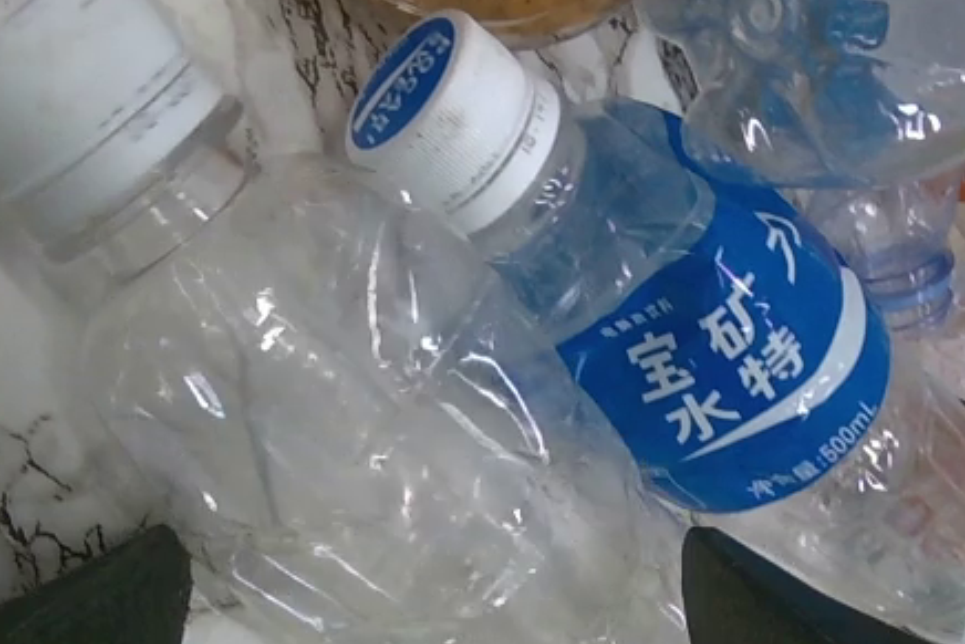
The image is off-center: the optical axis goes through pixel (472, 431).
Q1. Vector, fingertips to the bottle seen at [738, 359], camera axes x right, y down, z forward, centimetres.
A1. 5.4, -3.1, 0.3

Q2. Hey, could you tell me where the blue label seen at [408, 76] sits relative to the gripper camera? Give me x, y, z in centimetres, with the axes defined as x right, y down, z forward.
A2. -0.9, -5.3, 12.8

